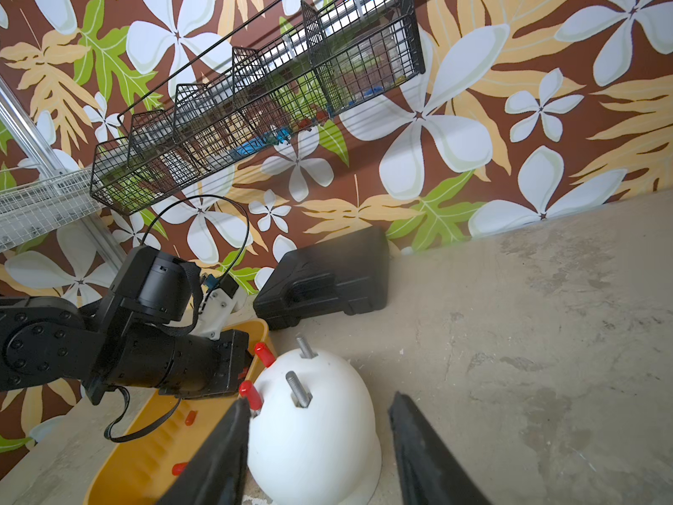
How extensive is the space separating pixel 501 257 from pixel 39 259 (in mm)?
941

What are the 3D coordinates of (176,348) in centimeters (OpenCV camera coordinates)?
(-16.8, 9.4, 28.7)

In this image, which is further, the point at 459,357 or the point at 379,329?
the point at 379,329

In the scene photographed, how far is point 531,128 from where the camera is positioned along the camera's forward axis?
0.470 metres

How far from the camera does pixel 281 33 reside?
430 millimetres

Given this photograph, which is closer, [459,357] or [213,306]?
[459,357]

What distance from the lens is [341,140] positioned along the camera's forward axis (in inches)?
20.75

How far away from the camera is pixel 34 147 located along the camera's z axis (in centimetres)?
62.0

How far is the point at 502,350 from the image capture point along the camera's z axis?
320 millimetres

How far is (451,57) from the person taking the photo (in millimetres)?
444

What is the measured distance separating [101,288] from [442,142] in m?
0.876

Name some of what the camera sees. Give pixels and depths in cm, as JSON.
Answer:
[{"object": "white dome", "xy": [309, 442], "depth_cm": 20.6}]

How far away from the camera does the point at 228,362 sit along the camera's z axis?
12.63 inches

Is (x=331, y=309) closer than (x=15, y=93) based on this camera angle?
Yes

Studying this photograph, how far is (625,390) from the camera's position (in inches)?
9.82

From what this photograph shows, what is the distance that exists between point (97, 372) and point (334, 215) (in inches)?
17.57

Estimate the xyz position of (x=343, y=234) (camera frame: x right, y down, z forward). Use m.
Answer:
(0.014, -0.036, 0.612)

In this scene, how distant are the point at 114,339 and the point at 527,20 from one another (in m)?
0.626
